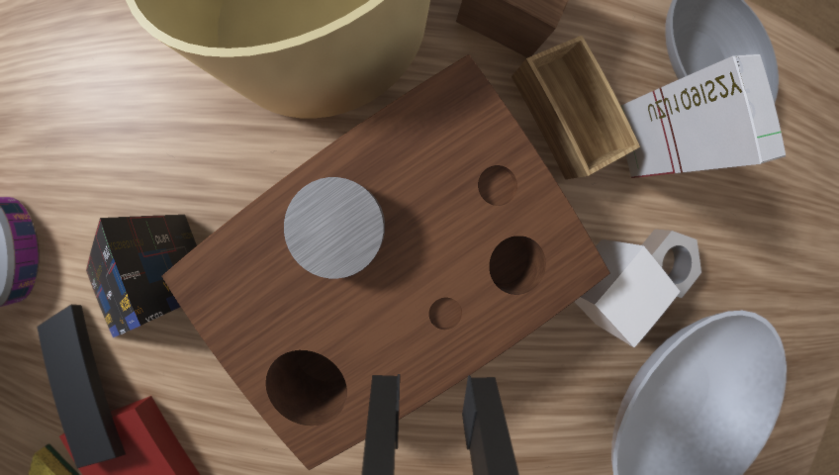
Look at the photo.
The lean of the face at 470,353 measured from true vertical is 90°.
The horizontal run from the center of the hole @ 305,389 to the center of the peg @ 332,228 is 7.5cm.
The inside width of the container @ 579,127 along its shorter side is 3.4cm.
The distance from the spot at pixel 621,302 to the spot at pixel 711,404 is 16.5cm.
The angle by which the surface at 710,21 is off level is 38°.
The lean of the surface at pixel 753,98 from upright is 89°.
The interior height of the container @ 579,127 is 3.1cm.
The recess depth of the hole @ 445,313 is 0.4cm.
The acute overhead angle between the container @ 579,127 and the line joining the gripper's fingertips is 60°.
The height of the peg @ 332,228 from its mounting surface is 1.6cm.
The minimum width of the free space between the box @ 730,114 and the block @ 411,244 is 7.0cm.
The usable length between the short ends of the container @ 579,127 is 6.6cm.
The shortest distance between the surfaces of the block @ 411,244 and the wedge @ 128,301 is 1.1cm.
